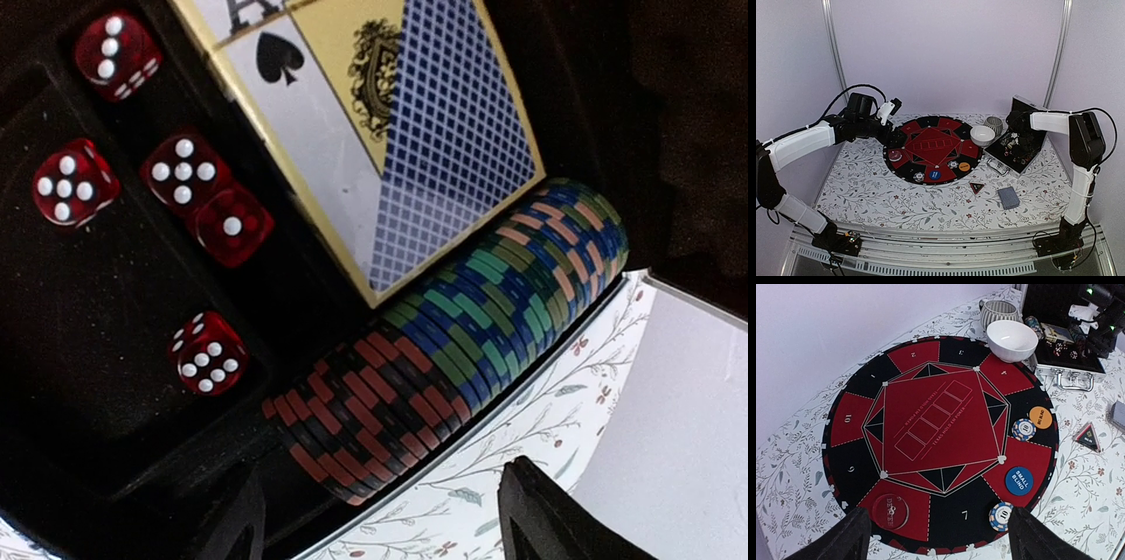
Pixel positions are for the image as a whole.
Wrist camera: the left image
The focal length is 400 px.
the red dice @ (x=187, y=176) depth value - 0.08 m
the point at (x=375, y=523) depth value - 0.16 m
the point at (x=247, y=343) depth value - 0.09 m
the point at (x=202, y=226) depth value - 0.08 m
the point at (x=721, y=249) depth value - 0.10 m
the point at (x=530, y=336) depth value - 0.09 m
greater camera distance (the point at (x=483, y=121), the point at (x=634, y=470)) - the point at (x=634, y=470)
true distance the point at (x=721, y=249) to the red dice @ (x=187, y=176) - 0.15 m
